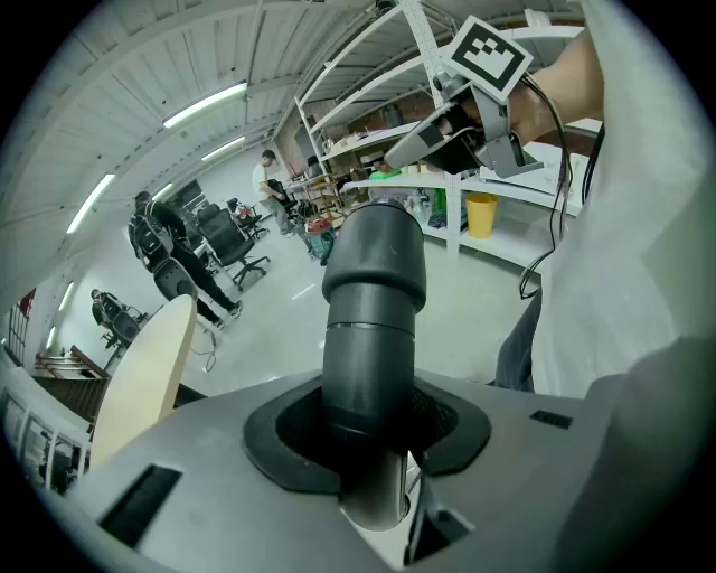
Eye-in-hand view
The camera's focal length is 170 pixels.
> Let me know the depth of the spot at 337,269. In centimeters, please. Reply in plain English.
The spot at 337,269 is at a depth of 9.8cm.
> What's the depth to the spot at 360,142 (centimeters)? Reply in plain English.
The spot at 360,142 is at a depth of 131.3cm.
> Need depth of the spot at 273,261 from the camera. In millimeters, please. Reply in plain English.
The camera sees the spot at 273,261 at a depth of 2373mm.
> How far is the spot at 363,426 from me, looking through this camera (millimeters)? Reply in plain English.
The distance from the camera to the spot at 363,426 is 69mm.
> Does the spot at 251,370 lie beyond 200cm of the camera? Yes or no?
no
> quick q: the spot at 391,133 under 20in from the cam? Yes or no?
no
